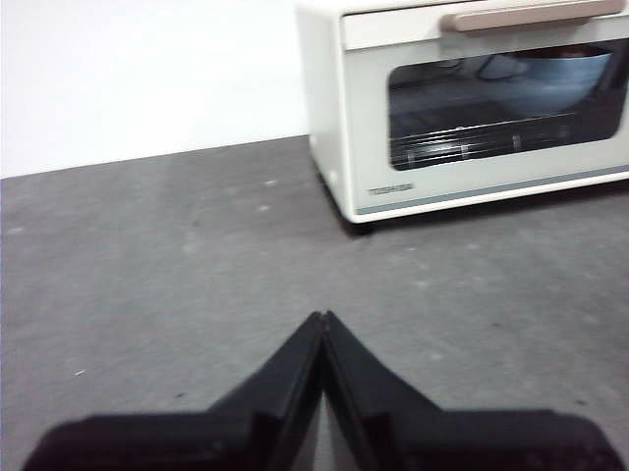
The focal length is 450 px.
The remaining forward travel before the fingers are even with the oven is 27.4 cm.
According to the wrist camera, the oven sits relative to the claw's center line at 6.7 cm up.
To bring the tool in line with the oven, nudge it right.
